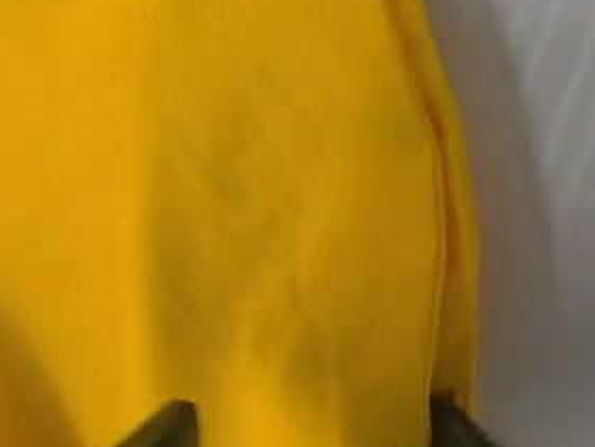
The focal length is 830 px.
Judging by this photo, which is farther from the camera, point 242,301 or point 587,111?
point 242,301

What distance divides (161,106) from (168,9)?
0.01 m

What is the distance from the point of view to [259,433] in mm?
150

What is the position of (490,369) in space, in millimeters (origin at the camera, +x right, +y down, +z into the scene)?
(32, 24, 134)

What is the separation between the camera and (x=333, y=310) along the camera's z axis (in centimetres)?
13.1

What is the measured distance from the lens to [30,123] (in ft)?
0.52

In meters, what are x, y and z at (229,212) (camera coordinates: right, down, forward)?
(-0.011, -0.002, 0.139)

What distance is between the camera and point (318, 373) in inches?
5.36

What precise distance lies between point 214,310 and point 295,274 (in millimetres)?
21

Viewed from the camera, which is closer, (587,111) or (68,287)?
(587,111)

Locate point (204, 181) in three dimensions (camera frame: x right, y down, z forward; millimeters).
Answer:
(-15, -7, 139)

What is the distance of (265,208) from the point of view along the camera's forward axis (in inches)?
5.33

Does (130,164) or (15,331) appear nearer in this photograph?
(130,164)

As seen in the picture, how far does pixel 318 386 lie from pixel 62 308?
6.2 cm

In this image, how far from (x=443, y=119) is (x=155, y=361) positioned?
0.237 ft

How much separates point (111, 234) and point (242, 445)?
4.7cm

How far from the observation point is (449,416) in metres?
0.13

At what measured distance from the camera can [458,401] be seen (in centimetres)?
13.4

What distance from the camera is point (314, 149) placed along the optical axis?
0.421 ft

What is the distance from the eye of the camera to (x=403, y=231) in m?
0.12

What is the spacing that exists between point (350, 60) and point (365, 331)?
42 millimetres

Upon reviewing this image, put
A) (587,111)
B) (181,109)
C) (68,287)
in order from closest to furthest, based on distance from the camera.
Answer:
1. (587,111)
2. (181,109)
3. (68,287)

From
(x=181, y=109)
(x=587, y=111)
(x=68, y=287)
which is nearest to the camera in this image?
(x=587, y=111)
